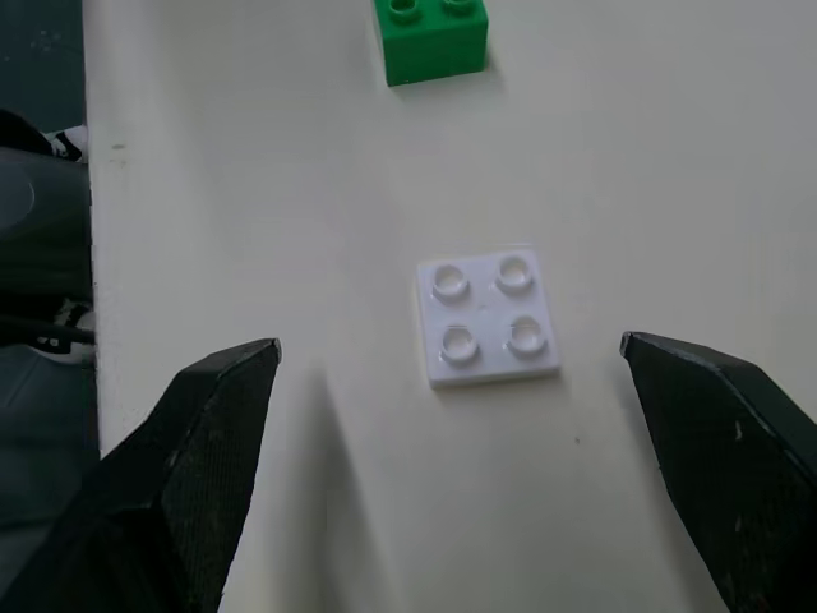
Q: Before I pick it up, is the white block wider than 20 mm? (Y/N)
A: Y
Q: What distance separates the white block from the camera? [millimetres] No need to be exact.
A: 124 mm
